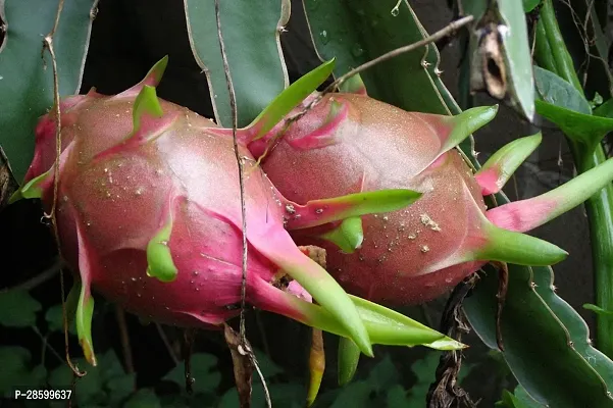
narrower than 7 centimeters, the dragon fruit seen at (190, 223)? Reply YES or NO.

NO

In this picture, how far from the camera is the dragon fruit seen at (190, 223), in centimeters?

The dragon fruit seen at (190, 223) lies at roughly 38.5 centimeters from the camera.

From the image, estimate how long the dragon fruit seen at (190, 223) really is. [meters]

The object referred to as the dragon fruit seen at (190, 223) is roughly 0.190 meters long.

